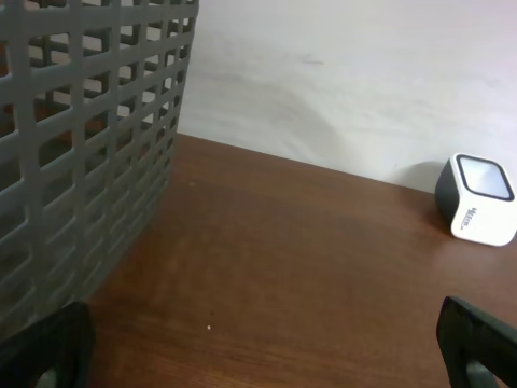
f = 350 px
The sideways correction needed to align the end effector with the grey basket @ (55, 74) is 9.3 cm to the left.
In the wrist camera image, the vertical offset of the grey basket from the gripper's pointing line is 5.3 cm up.
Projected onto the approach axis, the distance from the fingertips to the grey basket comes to 8.9 cm.
